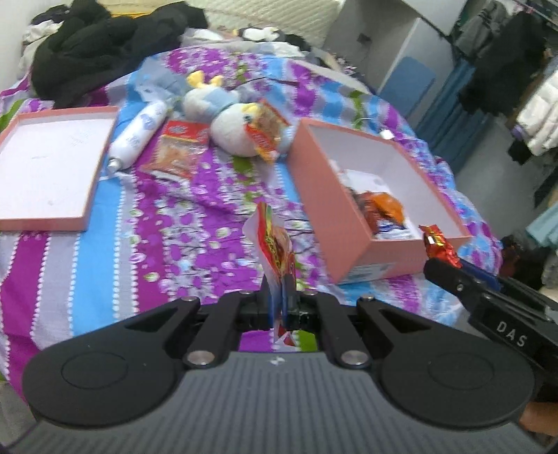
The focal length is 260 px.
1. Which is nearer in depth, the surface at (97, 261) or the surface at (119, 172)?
surface at (97, 261)
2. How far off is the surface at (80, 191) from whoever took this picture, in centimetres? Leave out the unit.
35.6
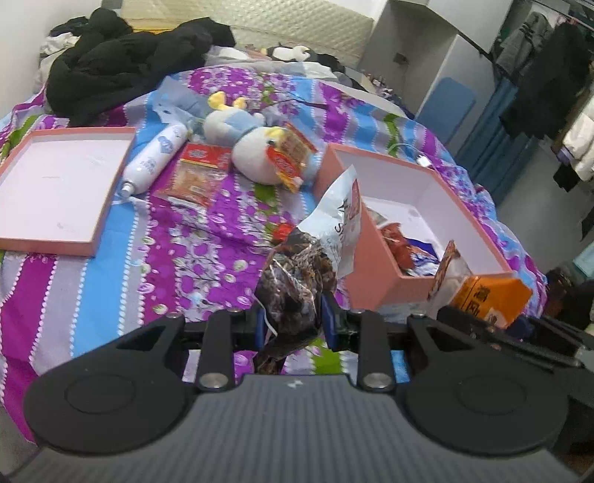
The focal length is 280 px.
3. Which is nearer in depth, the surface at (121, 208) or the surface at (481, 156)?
surface at (121, 208)
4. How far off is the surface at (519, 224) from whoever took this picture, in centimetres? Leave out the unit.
189.0
